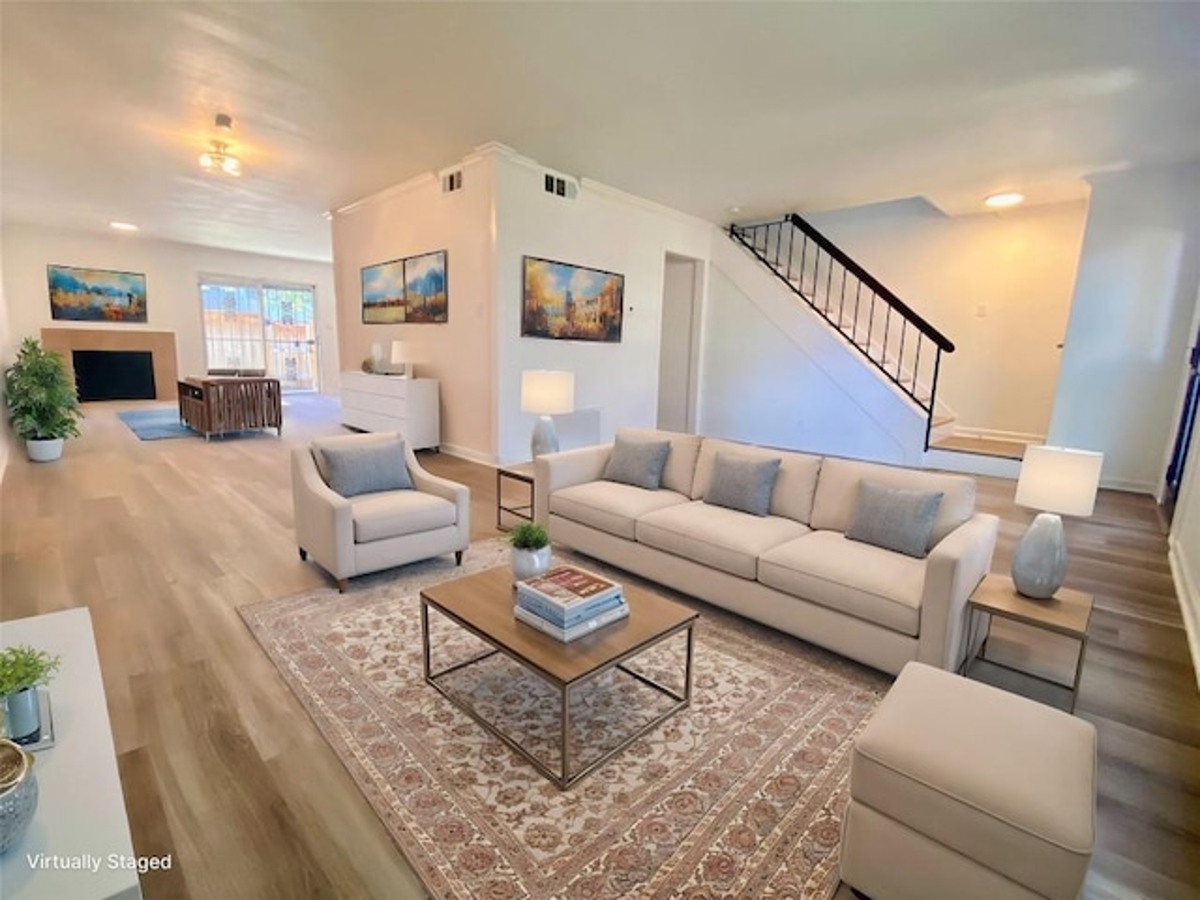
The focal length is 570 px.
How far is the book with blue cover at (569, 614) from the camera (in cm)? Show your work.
Edge pixels: (514, 608), (628, 611)
Real span ≈ 38.5 cm
Span in the image = √((628 − 514)² + (611 − 608)²) = 114 px
Distance = focal length × real span ÷ span in the image = 570 × 38.5 ÷ 114 = 192.5 cm
